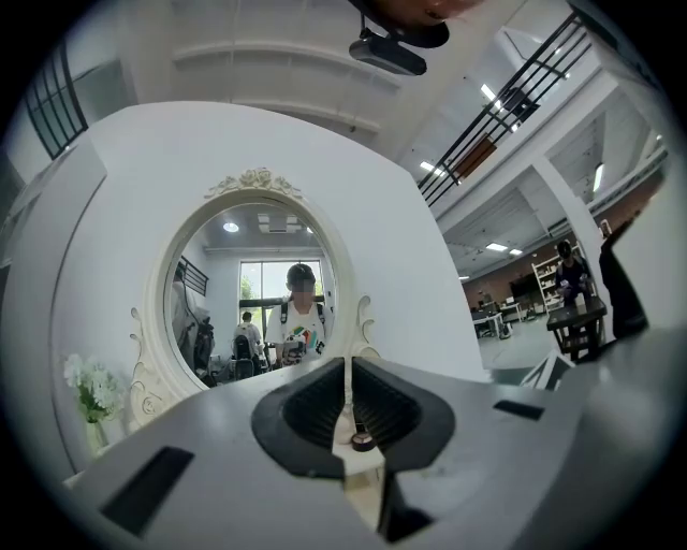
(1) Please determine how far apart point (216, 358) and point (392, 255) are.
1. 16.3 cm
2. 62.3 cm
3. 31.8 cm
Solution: 2
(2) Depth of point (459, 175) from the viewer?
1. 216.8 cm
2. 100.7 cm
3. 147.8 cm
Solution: 1
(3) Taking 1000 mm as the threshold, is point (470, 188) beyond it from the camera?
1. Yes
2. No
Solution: 1
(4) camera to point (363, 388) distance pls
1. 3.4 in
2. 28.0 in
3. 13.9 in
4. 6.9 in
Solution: 1
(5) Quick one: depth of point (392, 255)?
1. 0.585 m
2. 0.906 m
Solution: 1
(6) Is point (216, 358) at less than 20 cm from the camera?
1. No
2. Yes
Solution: 1
